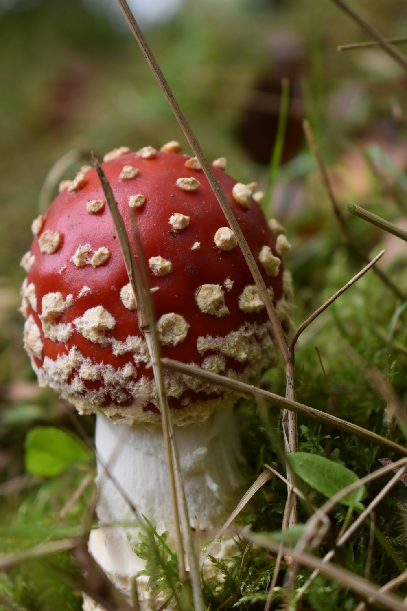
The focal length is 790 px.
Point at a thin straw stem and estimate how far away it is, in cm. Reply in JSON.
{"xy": [147, 335], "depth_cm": 17.0}
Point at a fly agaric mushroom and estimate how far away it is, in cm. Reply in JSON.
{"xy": [185, 317], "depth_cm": 17.5}
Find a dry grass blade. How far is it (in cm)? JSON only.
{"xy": [159, 381], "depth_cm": 16.1}
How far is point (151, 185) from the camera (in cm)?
18.5
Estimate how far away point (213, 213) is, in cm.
18.4
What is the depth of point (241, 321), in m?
0.18
